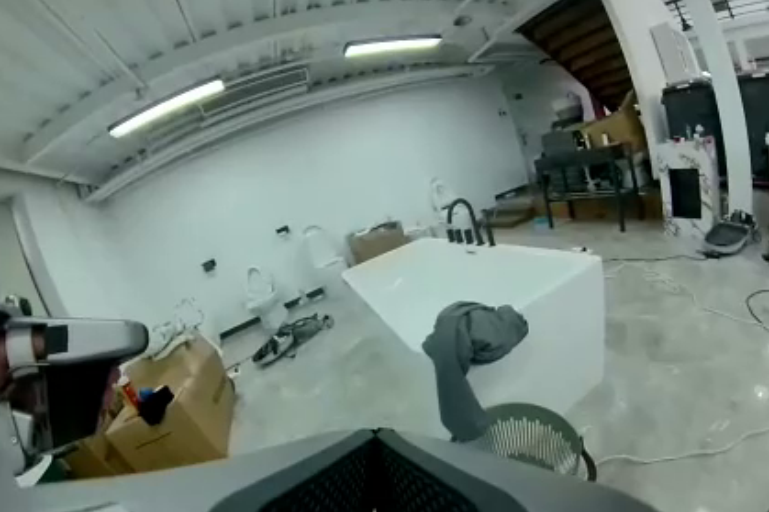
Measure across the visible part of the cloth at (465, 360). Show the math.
Real size: about 32.1 cm
Endpoints: (441, 419), (488, 307)
Size in the image = sqrt((488 - 441)^2 + (419 - 307)^2) = 121 px
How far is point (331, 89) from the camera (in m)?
2.90
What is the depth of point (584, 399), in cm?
93.7
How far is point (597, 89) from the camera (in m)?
3.01
